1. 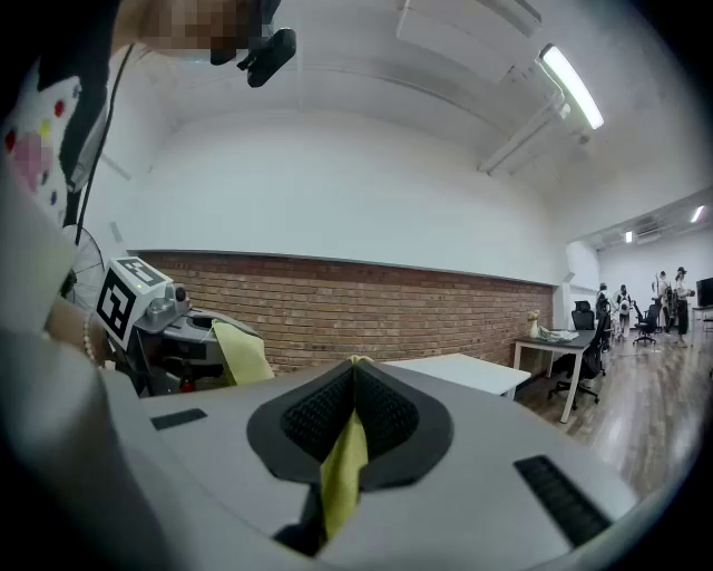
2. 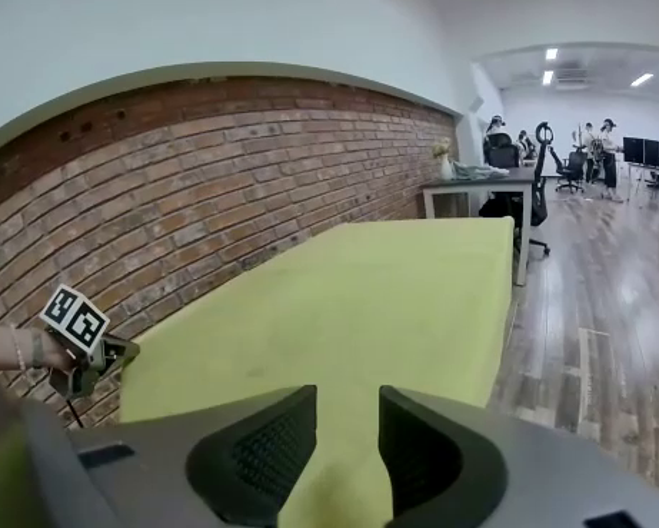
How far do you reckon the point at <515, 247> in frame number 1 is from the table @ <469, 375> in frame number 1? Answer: roughly 1.71 meters
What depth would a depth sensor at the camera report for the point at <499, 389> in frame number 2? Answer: roughly 0.69 meters
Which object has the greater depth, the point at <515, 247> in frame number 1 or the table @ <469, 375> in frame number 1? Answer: the point at <515, 247> in frame number 1
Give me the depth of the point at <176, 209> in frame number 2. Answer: roughly 0.65 meters
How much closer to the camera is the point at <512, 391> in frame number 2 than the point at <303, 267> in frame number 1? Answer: 0.55 meters
